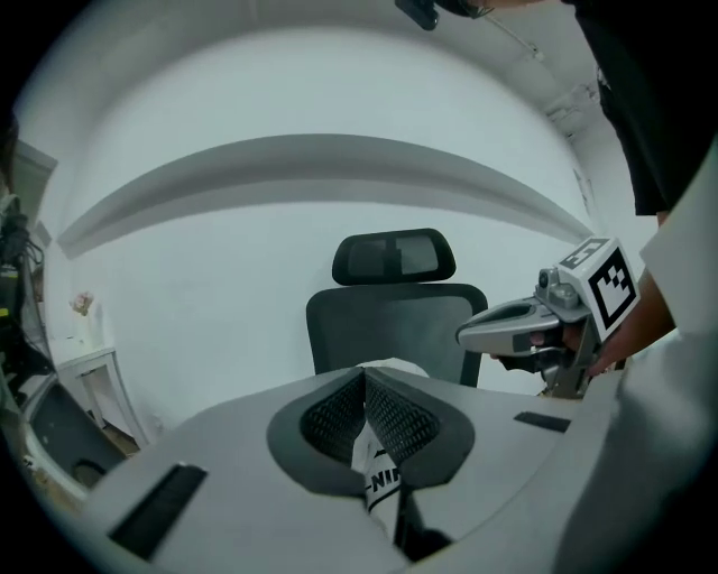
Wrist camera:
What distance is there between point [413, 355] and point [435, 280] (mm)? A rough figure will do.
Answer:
About 234 millimeters
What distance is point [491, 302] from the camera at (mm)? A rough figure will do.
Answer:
About 671 millimeters
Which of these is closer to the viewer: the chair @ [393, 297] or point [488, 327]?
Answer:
Point [488, 327]
